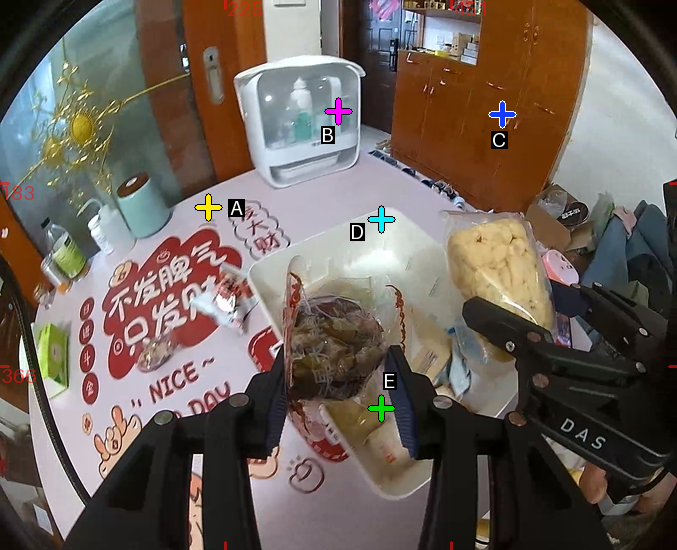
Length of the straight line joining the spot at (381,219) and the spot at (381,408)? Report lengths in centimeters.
27.5 centimeters.
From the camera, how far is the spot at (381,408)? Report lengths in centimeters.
26.1 centimeters.
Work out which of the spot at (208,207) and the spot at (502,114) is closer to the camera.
The spot at (208,207).
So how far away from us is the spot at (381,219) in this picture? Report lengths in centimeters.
39.7 centimeters.
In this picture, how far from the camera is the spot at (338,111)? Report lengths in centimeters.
48.7 centimeters.
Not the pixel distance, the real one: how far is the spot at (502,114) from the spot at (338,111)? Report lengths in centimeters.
141.1 centimeters.
